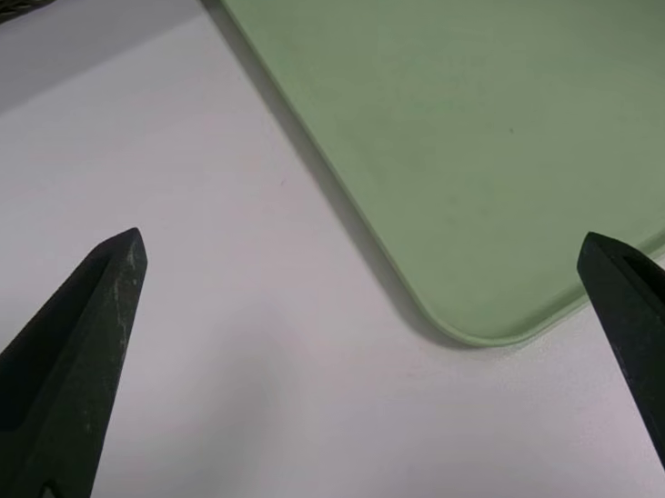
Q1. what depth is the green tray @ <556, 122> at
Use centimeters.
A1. 29.3cm

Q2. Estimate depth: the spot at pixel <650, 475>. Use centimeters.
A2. 24.4cm

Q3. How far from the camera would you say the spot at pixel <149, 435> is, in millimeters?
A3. 243mm

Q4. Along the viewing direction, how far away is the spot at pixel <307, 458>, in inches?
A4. 9.5in

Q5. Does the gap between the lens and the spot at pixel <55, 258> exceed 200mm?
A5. Yes

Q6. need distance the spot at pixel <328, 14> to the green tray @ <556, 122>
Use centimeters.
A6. 12.8cm

